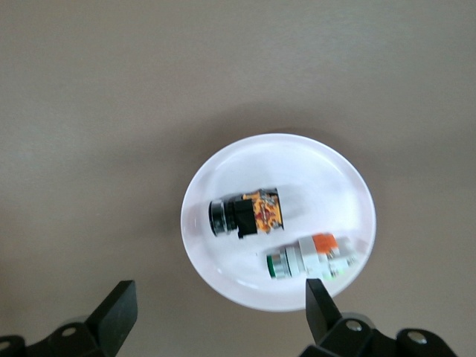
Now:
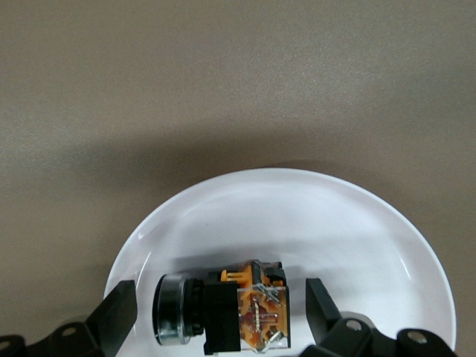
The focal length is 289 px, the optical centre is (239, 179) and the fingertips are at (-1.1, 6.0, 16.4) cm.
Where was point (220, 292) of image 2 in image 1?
[243, 204]
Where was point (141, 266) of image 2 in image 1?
[198, 199]
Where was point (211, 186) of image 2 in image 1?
[232, 148]
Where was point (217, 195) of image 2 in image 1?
[236, 153]
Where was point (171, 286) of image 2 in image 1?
[217, 206]
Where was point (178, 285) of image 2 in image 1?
[220, 204]
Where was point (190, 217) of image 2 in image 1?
[222, 168]
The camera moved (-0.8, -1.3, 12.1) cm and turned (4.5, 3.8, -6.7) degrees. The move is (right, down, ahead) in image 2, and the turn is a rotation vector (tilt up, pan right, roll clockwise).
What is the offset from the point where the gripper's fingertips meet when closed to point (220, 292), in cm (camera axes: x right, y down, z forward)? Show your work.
Same point in image 1: (243, 204)
Lens distortion: small
Without the rotation = (243, 204) rotated by (-4.5, -3.8, 6.7) degrees = (219, 226)
Disparity in y = 226 - 292 = -66 px
Pixels from centre = 226 - 179 = 47 px
Depth = (focal length * move down - pixels from centre * move ahead) / disparity = (289 * (-1.3) - 47 * 12.1) / (-66) = (-375.7 - 568.7) / (-66) = -944.4 / (-66) = 14.3 cm
Right of the camera = (x - centre x) * depth / focal length = (220 - 239) * 14.3 / 289 = -0.9 cm
Down from the camera = (y - centre y) * depth / focal length = (292 - 179) * 14.3 / 289 = 5.6 cm
From the fingertips = (right, down, depth) - fingertips = (-0.9, 5.6, 14.3) - (-1.1, 6.0, 16.4) = (0.2, -0.4, -2.1) cm
Is that point where the fingertips would close? yes
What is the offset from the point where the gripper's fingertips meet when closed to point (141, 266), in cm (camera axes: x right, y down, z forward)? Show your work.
Same point in image 1: (198, 199)
Lens distortion: small
Without the rotation = (198, 199) rotated by (-4.5, -3.8, 6.7) degrees = (174, 216)
Disparity in y = 216 - 266 = -50 px
Pixels from centre = 216 - 179 = 37 px
Depth = (focal length * move down - pixels from centre * move ahead) / disparity = (289 * (-1.3) - 37 * 12.1) / (-50) = (-375.7 - 447.7) / (-50) = -823.4 / (-50) = 16.5 cm
Right of the camera = (x - centre x) * depth / focal length = (141 - 239) * 16.5 / 289 = -5.6 cm
Down from the camera = (y - centre y) * depth / focal length = (266 - 179) * 16.5 / 289 = 5.0 cm
From the fingertips = (right, down, depth) - fingertips = (-5.6, 5.0, 16.5) - (-1.1, 6.0, 16.4) = (-4.5, -1.0, 0.1) cm
Is that point where the fingertips would close? maybe
